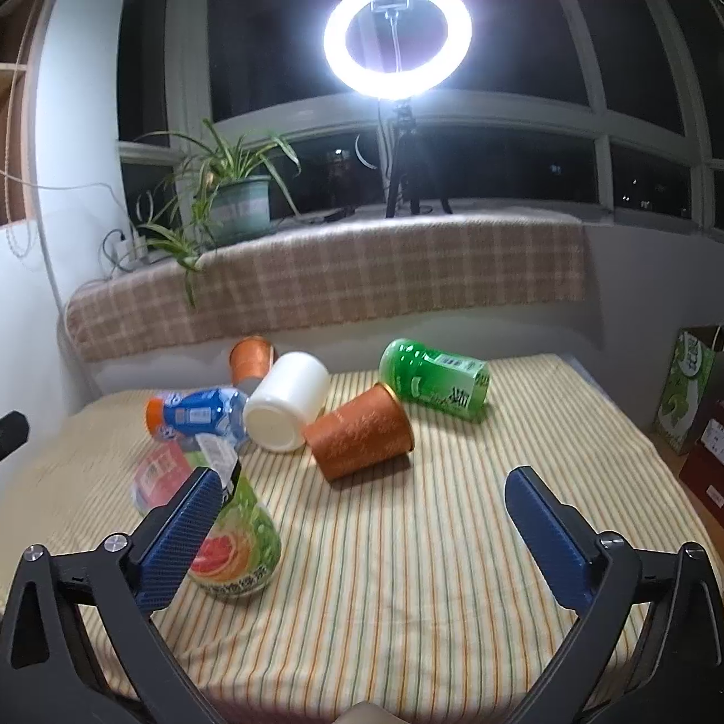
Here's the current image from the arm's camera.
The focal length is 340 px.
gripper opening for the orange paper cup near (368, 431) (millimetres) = 59
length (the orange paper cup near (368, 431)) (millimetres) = 86
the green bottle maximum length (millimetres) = 125
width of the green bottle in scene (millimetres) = 62
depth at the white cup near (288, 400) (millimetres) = 327
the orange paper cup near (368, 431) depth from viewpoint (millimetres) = 289
